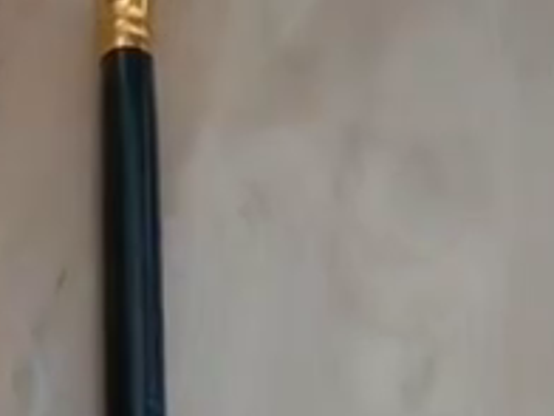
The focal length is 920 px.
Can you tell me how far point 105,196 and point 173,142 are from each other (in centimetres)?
1.7

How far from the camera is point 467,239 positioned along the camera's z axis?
0.481 feet

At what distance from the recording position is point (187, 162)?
139mm

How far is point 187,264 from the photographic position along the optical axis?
0.129 meters

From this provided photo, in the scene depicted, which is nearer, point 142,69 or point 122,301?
point 122,301

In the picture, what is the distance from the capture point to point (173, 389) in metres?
0.118

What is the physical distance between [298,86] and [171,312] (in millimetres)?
48

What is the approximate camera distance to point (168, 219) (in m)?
0.132

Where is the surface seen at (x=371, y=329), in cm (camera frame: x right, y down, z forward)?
(1.2, 1.7, 13.2)

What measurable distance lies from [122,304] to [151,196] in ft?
0.058

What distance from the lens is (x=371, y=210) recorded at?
144 mm

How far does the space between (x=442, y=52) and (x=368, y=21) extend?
13 millimetres

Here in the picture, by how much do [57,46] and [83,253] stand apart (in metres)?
0.038

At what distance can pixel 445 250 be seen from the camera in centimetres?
14.4

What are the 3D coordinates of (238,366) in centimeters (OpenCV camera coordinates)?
(-0.5, 2.1, 12.2)

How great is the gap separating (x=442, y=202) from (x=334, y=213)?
18 millimetres

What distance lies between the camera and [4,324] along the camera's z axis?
0.378 feet

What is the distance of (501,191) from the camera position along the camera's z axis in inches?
6.05

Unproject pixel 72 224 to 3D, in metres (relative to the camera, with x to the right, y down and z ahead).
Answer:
(-0.029, 0.002, 0.127)
